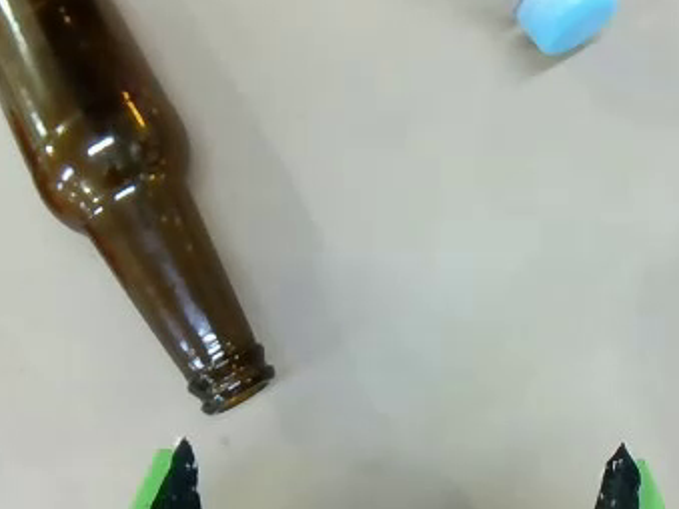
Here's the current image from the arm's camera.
[INFO] estimated depth of point x=167, y=79: 27.0 cm
[INFO] point x=127, y=239 z-depth: 22.0 cm
[INFO] depth to point x=245, y=15: 26.9 cm
[INFO] foreground pick, point x=457, y=263 vs point x=173, y=493: point x=173, y=493
[INFO] camera range to point x=399, y=309: 24.3 cm
[INFO] point x=171, y=237 camera range: 22.1 cm
